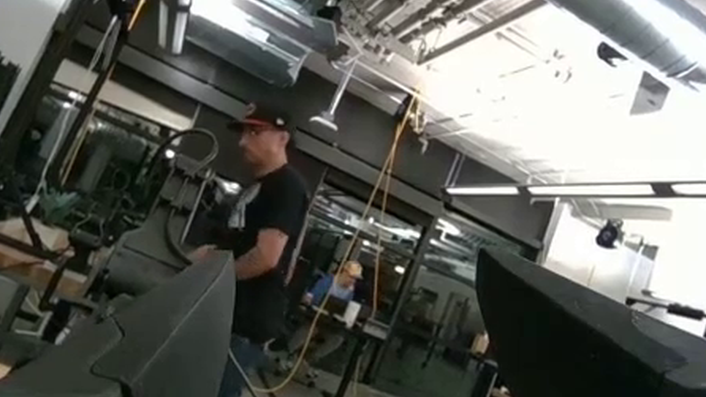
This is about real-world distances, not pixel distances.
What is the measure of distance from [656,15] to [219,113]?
3.598m

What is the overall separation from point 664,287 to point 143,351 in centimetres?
487.1

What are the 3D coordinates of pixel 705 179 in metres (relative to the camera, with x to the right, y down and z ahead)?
(2.036, -0.112, 3.091)

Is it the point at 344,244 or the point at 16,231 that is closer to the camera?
the point at 16,231

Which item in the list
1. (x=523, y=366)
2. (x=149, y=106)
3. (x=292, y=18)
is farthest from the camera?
(x=149, y=106)

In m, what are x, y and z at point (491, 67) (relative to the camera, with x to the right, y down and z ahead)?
(1.020, -0.978, 3.866)

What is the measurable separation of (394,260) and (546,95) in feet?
6.746

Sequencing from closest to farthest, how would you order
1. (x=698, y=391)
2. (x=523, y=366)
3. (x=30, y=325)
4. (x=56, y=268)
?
(x=698, y=391) < (x=523, y=366) < (x=56, y=268) < (x=30, y=325)

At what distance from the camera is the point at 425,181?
5221mm

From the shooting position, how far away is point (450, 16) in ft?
11.212

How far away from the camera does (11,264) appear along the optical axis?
1.495m

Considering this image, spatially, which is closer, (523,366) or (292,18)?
(523,366)

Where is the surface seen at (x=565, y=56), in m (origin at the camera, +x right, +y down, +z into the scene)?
(1.383, -0.933, 3.420)

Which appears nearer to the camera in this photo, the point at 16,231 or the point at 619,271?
the point at 16,231

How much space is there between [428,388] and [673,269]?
2.318 metres

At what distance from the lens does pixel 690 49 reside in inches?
88.60

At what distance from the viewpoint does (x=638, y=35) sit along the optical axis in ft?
7.327

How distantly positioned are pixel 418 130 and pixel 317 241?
1.499 m

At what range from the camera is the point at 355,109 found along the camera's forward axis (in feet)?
16.725

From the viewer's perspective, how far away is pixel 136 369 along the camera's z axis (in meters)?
0.060

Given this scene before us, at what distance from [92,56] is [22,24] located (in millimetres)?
551

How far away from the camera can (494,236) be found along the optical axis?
5.303m

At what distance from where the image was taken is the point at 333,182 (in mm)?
4989
